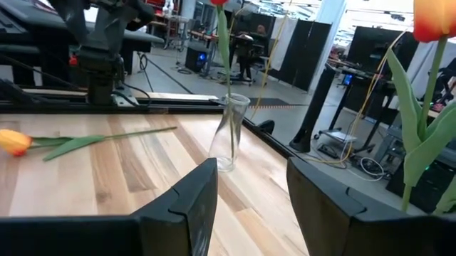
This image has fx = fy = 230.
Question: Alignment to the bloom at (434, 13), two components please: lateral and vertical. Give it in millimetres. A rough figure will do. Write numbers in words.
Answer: Right one hundred twenty-one millimetres; up seventy-four millimetres

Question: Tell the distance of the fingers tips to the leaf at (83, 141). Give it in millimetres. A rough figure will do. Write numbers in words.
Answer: Four hundred twenty-six millimetres

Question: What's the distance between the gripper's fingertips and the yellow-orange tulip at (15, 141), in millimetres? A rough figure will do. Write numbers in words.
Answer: Four hundred eleven millimetres

